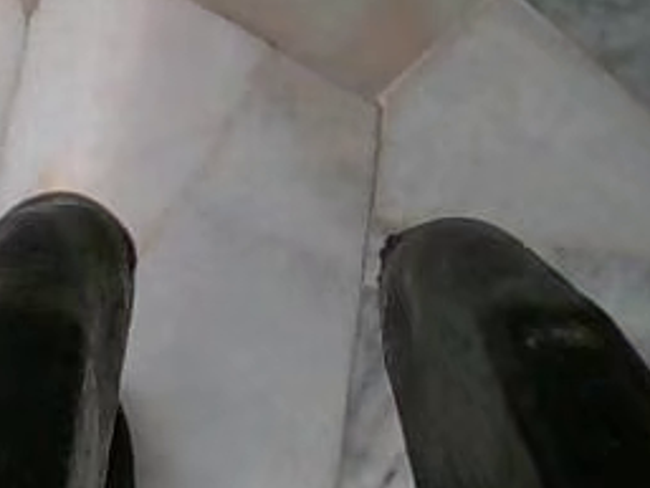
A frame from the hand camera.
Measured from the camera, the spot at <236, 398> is 65.7 centimeters away.
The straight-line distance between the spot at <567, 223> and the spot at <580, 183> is 2.8 centimeters.
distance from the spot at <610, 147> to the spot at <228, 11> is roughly 26.9 centimeters
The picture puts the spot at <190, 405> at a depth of 65.1 centimeters.
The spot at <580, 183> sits 69.8 centimeters from the camera.
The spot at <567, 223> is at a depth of 69.8 centimeters.
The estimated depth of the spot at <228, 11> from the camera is 65.1 centimeters.
